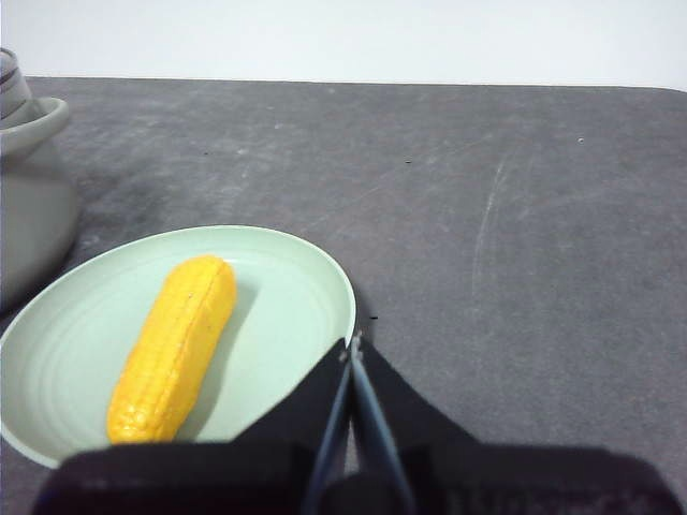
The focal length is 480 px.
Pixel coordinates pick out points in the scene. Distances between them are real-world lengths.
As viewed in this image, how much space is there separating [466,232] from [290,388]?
0.206m

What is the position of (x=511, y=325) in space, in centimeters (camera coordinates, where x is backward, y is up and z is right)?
(-30.7, -4.4, 10.1)

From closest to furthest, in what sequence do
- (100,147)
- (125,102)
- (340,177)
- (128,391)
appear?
(128,391)
(340,177)
(100,147)
(125,102)

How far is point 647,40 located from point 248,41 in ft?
1.883

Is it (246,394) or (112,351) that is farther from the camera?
(112,351)

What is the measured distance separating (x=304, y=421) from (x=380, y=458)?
16mm

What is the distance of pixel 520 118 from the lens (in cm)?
60.6

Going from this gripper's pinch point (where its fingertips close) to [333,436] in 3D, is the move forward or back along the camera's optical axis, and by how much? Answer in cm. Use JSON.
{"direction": "back", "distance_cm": 4.1}

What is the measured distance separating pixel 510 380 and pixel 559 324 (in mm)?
61

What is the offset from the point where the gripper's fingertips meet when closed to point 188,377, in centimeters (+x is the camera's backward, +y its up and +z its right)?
(-11.0, -3.5, -8.2)

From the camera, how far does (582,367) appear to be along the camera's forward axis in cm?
27.8

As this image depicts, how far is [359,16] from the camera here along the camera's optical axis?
70.9 centimetres

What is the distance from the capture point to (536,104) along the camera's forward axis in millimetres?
648

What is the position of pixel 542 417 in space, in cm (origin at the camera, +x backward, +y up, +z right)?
(-25.2, -8.4, 9.9)

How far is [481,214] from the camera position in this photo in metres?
0.420

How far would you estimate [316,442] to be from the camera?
79 millimetres

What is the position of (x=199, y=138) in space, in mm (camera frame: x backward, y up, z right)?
(-583, 141, -184)

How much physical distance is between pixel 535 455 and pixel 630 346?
0.276m

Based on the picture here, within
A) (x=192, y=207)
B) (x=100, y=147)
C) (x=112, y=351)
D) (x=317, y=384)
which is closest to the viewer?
(x=317, y=384)

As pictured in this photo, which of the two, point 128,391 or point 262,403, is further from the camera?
point 262,403

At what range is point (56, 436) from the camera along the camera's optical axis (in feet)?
0.796

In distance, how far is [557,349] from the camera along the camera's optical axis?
29.0 centimetres

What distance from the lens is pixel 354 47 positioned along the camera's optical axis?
0.734 meters

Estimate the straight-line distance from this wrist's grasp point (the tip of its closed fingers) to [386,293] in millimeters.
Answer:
206

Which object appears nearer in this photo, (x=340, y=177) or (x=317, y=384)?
(x=317, y=384)

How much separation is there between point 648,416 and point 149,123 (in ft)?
2.023

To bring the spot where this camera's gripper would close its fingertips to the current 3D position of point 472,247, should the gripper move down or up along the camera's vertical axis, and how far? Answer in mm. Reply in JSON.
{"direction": "up", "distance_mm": 33}
